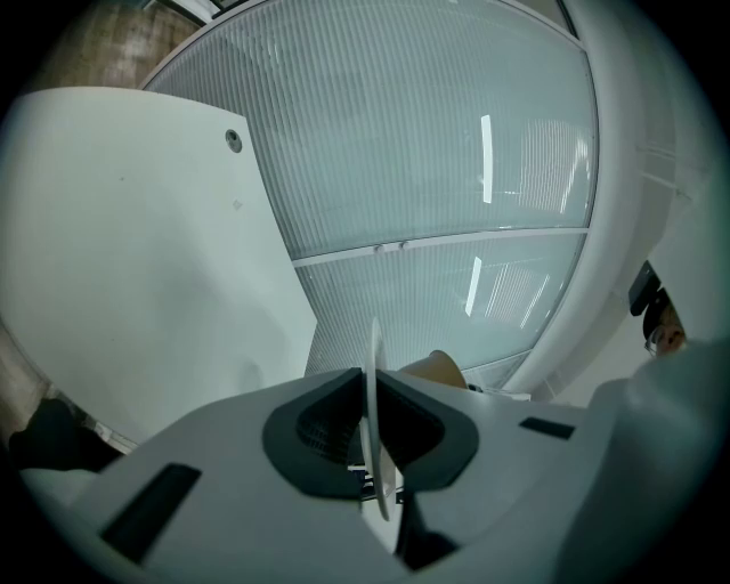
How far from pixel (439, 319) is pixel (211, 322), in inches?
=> 38.1 inches.
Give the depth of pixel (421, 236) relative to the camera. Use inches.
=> 25.9 inches.
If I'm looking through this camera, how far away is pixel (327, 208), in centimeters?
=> 59.1 centimeters.
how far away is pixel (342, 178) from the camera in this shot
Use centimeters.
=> 53.3 centimeters.
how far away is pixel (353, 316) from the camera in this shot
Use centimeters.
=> 87.9 centimeters.
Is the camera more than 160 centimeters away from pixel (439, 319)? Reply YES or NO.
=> NO.
